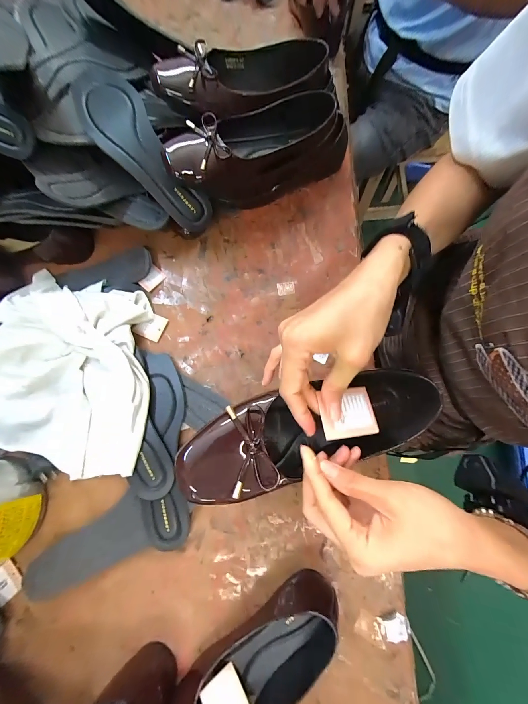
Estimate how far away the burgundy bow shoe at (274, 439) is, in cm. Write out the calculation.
Edges: (176, 477), (436, 387)
Physical size across the line of sight ~ 26.5 cm
Size in the image = sqrt((436 - 176)**2 + (477 - 387)**2) = 275 px
Focal length ~ 270 px
Distance from the camera = focal length * physical size / size in the image = 270 * 26.5 / 275 = 26.0 cm
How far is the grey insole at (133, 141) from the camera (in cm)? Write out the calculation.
Edges: (87, 69), (195, 233)
Physical size across the line of sight ~ 26.5 cm
Size in the image = sqrt((195 - 87)**2 + (233 - 69)**2) = 196 px
Distance from the camera = focal length * physical size / size in the image = 270 * 26.5 / 196 = 36.5 cm
